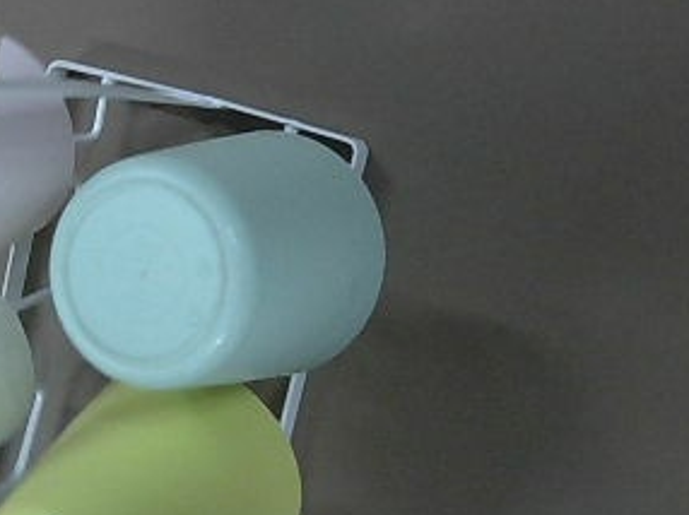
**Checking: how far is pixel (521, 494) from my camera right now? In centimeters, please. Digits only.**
41.1

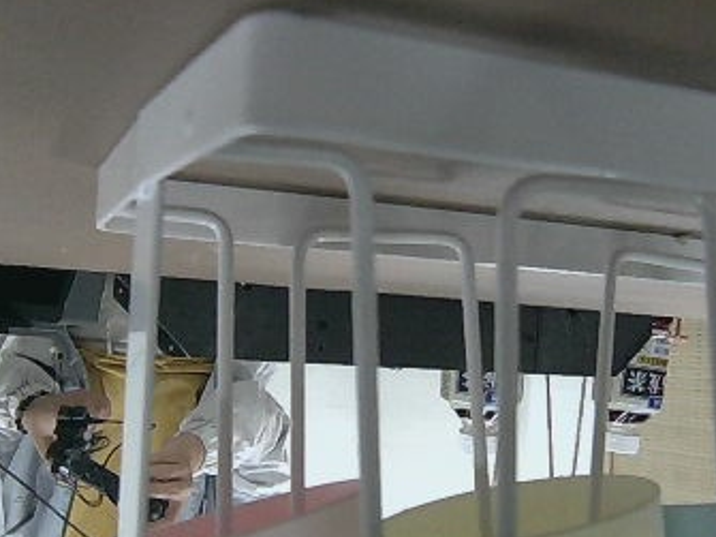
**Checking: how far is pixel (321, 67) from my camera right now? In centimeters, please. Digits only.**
11.8

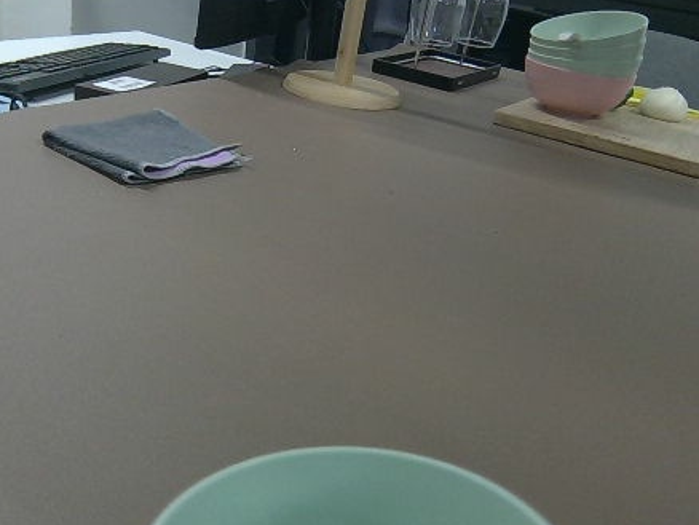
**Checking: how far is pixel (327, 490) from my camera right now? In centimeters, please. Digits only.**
17.2

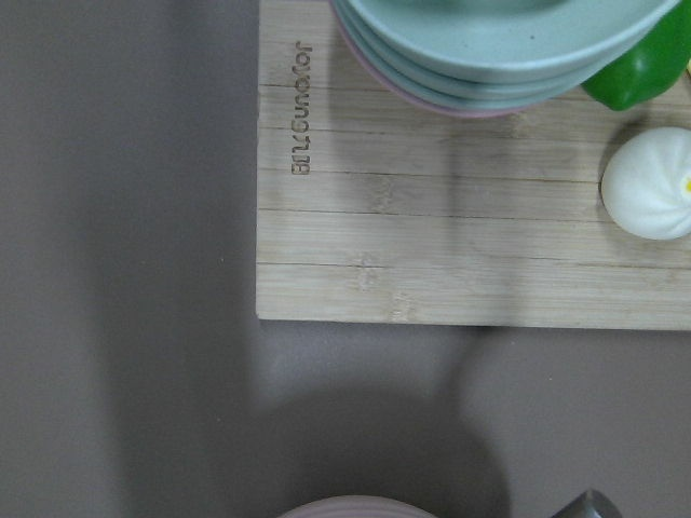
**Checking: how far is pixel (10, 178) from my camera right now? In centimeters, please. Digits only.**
29.2

